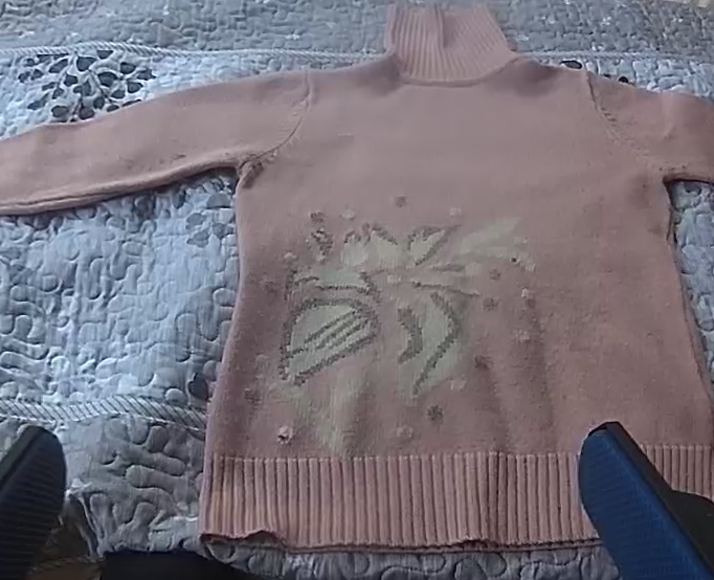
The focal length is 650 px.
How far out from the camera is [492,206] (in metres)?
0.634

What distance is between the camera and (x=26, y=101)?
696 millimetres

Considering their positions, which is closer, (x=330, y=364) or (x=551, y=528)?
(x=551, y=528)

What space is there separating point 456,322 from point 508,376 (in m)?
0.065

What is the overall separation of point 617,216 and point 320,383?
339 millimetres

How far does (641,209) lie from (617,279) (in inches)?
3.62

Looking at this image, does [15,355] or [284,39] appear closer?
[15,355]

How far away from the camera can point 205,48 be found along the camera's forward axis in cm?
77.9

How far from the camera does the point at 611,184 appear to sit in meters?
0.633

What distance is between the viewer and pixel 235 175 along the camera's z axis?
25.56 inches

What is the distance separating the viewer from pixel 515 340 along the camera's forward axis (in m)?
0.548

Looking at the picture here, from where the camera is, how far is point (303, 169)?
2.168ft

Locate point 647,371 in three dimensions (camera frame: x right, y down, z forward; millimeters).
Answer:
(256, 74, 526)

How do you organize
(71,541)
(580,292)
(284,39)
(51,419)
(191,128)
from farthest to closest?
(284,39), (191,128), (580,292), (51,419), (71,541)

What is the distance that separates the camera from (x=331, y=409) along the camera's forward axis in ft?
1.693

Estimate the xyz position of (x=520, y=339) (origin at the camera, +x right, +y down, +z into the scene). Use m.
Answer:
(0.142, 0.044, 0.548)

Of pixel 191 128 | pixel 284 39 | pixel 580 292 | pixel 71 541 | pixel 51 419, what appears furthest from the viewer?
pixel 284 39

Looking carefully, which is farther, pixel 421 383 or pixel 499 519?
pixel 421 383

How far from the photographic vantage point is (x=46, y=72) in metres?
0.723

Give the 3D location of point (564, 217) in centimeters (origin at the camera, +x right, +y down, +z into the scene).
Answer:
(20.8, -7.0, 61.8)

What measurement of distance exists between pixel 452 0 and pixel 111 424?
722 millimetres

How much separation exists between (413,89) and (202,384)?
43.7 cm

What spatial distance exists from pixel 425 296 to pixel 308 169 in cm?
19.5
